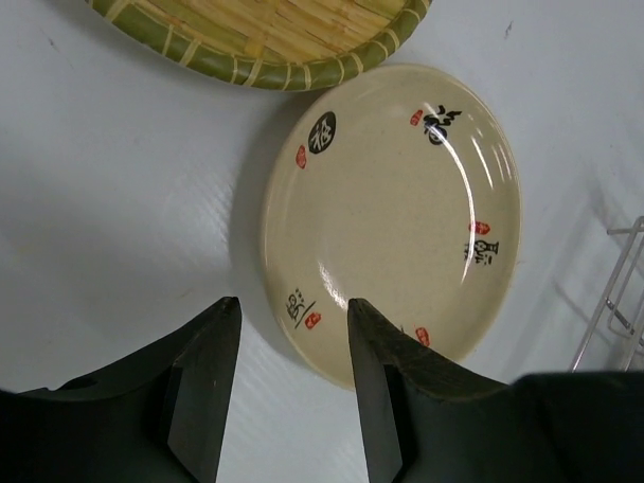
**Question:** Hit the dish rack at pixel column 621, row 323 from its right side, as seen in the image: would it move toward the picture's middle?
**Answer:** yes

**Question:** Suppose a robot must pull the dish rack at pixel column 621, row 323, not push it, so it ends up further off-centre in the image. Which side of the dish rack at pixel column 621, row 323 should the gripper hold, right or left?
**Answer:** right

